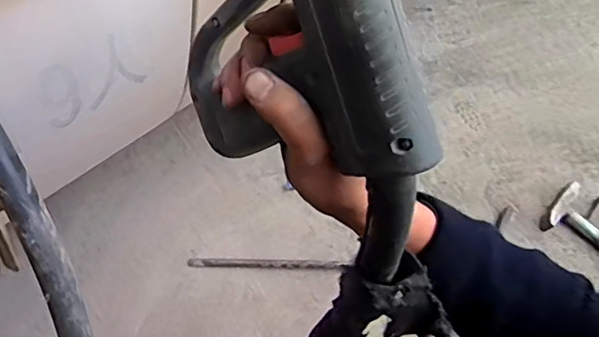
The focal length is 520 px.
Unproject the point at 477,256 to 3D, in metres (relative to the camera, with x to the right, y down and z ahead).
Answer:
(0.116, 0.057, 0.383)

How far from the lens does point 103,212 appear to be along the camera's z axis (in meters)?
0.987

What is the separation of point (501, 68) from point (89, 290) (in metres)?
1.105

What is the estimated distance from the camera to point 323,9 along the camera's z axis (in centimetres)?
24.5

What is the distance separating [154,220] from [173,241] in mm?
56

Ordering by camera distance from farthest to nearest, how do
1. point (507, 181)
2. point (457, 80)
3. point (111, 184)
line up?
1. point (457, 80)
2. point (507, 181)
3. point (111, 184)

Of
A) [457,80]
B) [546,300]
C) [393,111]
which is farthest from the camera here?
[457,80]

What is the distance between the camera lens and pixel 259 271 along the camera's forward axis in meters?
0.990

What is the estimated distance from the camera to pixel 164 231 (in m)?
0.988

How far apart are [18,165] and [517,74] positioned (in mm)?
1318

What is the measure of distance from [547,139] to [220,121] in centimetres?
111.3

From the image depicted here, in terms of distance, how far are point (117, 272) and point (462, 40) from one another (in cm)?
104.6

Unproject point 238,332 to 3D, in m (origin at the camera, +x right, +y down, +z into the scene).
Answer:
(-0.112, 0.282, 0.928)

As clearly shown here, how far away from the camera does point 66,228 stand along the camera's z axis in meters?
0.958

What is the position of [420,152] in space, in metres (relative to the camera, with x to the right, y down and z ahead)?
(0.055, -0.009, 0.256)

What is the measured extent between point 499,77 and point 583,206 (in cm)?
36.2

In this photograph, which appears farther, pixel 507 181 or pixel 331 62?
pixel 507 181

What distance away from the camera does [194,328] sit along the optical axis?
35.97 inches

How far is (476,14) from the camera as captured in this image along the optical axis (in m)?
1.498

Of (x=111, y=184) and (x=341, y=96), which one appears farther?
(x=111, y=184)

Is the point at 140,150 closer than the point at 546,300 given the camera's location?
No

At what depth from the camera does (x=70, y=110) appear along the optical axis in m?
0.523

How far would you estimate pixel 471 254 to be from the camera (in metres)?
0.380
